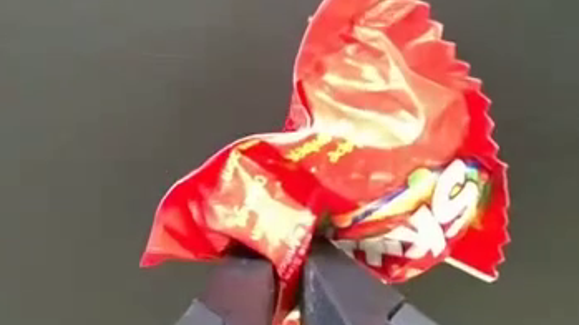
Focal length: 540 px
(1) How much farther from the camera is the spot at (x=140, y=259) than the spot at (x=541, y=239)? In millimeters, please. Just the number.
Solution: 26
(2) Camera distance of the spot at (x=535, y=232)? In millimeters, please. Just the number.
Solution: 121
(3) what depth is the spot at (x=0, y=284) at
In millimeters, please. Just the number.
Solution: 160
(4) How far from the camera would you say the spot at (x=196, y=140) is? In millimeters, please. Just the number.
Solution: 132
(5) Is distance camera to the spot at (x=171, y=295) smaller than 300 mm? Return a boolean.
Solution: true
